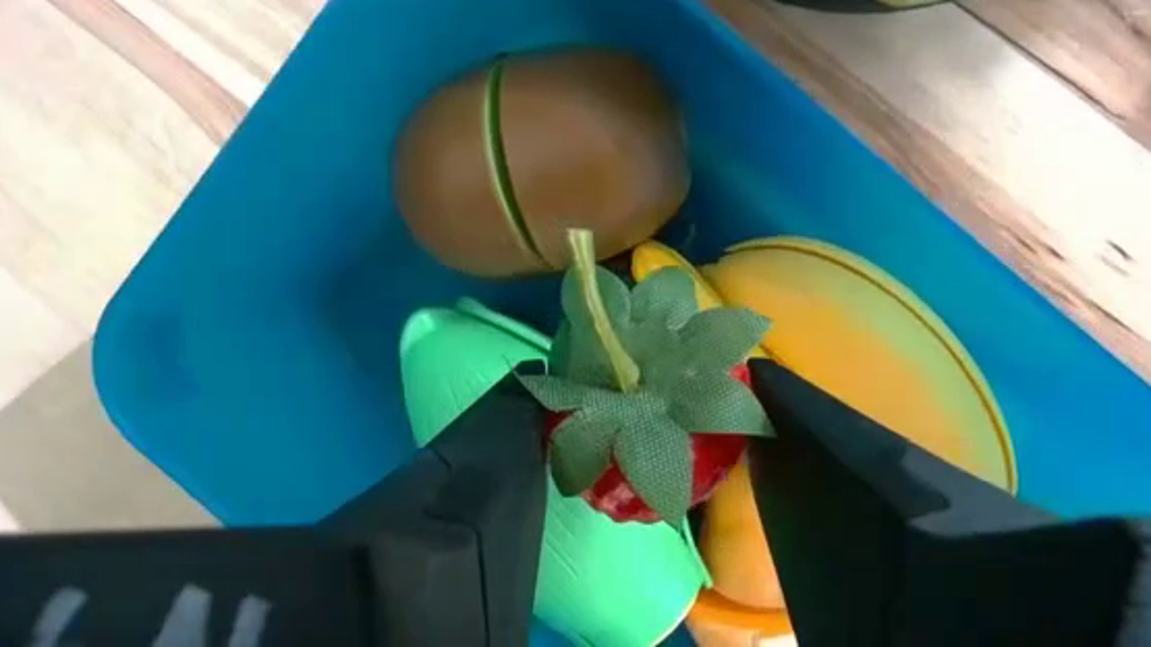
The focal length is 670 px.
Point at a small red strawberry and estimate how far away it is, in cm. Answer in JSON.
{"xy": [646, 395], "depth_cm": 9.2}
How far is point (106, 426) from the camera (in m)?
0.205
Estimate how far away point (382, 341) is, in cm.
18.5
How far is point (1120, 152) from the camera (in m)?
0.164
